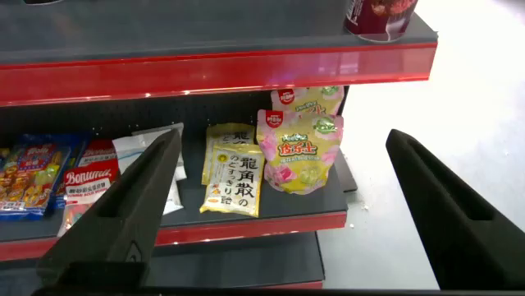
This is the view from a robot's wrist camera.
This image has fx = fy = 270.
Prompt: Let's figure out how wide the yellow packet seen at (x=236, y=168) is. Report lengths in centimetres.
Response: Around 11.7 cm

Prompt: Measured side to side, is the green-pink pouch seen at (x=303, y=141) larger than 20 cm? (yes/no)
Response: No

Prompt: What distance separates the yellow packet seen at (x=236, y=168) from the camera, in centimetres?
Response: Around 65.0 cm

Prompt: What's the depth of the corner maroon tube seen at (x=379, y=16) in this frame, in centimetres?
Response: Around 25.7 cm

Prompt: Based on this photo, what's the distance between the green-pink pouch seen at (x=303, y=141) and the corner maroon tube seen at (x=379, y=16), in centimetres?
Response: Around 30.5 cm

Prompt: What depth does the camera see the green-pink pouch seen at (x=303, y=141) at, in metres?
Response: Around 0.540 m

